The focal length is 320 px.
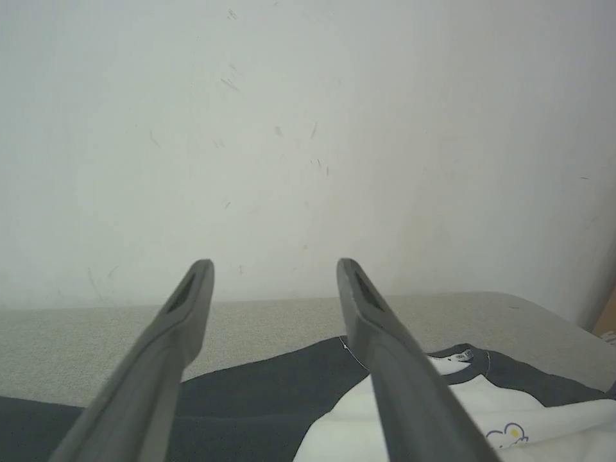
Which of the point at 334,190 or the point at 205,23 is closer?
the point at 205,23

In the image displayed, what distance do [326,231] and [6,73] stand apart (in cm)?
55.9

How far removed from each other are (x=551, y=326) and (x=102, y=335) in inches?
25.78

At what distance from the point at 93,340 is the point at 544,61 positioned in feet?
2.93

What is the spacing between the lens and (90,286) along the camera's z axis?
1.742ft

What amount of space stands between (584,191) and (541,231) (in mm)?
139

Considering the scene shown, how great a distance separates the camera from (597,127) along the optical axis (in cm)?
71.9

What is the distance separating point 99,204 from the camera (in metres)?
0.49

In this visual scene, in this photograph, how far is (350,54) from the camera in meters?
0.52

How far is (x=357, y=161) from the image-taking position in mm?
590

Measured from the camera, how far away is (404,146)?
60.6cm

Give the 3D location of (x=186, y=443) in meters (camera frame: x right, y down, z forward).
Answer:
(-0.092, 0.161, 0.235)

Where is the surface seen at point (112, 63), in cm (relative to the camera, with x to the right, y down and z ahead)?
(-28.4, -24.5, 43.0)

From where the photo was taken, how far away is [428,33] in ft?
1.79

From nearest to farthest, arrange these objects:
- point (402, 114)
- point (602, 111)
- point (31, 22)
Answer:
point (31, 22) → point (402, 114) → point (602, 111)

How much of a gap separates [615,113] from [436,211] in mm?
486

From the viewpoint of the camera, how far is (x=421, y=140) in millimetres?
612

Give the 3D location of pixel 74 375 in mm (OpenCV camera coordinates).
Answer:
(-227, 141, 291)

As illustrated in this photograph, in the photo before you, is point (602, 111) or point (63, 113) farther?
point (602, 111)

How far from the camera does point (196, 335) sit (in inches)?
3.28

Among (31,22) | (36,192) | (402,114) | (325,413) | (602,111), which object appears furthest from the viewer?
(602,111)

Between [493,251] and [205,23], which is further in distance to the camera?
[493,251]

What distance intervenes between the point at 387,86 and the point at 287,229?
12.24 inches
